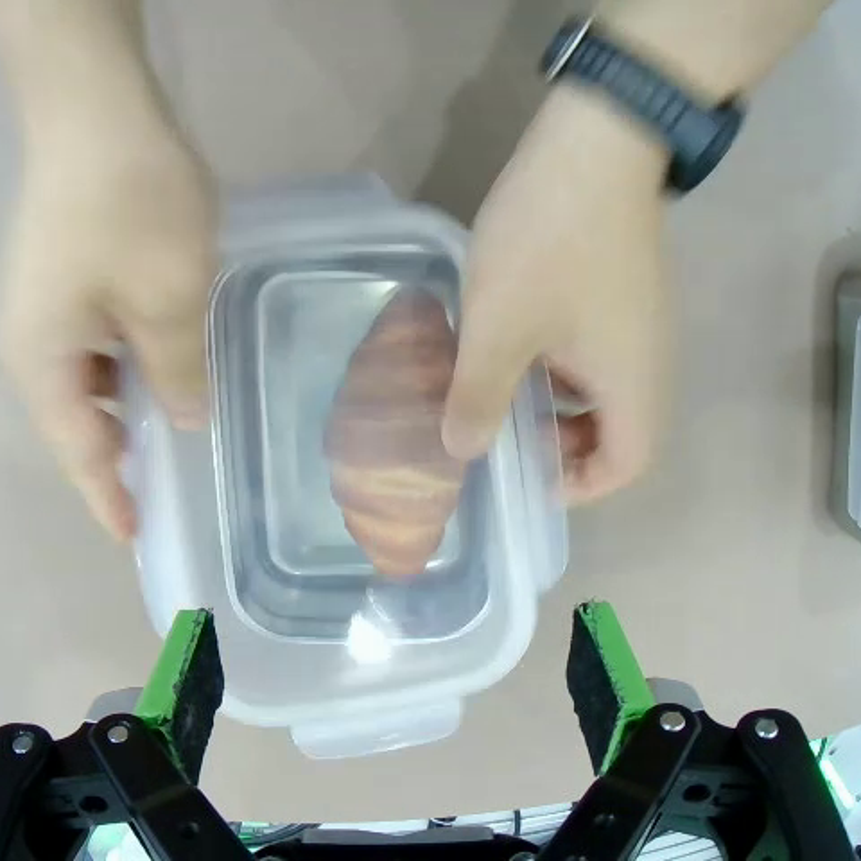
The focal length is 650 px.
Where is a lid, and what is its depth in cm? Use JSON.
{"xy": [343, 564], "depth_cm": 31.5}
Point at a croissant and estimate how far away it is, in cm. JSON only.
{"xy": [395, 474], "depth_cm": 25.8}
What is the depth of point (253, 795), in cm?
40.8
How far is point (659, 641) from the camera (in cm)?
36.9
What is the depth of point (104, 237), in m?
0.168
